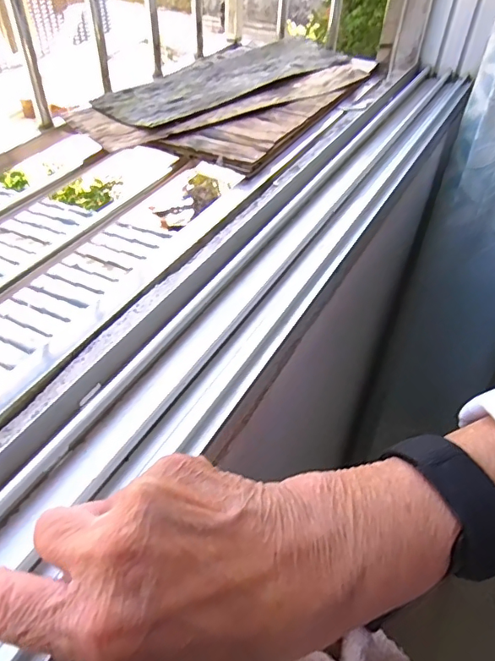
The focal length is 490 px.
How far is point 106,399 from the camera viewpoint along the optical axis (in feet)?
0.964

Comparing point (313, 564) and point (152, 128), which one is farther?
point (152, 128)

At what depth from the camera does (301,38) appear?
794 millimetres

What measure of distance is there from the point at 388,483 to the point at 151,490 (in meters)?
0.094

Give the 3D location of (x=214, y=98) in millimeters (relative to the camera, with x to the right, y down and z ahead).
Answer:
(-42, -289, 609)

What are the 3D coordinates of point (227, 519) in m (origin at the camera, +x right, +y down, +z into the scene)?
(-0.007, 0.064, 0.166)

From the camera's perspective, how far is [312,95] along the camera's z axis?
647 mm

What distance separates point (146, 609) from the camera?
14.5cm

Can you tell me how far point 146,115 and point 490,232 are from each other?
43.9 centimetres

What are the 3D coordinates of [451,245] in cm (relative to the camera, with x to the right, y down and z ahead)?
(26.9, -11.2, 64.4)

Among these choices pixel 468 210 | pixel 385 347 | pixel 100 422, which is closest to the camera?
pixel 100 422

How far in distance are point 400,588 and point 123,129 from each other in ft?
1.703

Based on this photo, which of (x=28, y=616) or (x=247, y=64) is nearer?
(x=28, y=616)

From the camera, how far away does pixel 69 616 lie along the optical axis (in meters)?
0.146

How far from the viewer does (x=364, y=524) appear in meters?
0.180

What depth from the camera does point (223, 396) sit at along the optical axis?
0.988 ft

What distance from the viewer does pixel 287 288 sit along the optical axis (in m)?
0.364

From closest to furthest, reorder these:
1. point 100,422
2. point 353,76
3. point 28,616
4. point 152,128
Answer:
1. point 28,616
2. point 100,422
3. point 152,128
4. point 353,76

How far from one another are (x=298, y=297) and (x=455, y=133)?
16.56 inches

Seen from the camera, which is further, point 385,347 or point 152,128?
point 385,347

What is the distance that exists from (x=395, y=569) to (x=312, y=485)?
0.041m

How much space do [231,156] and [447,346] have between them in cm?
44.1

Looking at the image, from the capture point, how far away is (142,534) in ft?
0.504
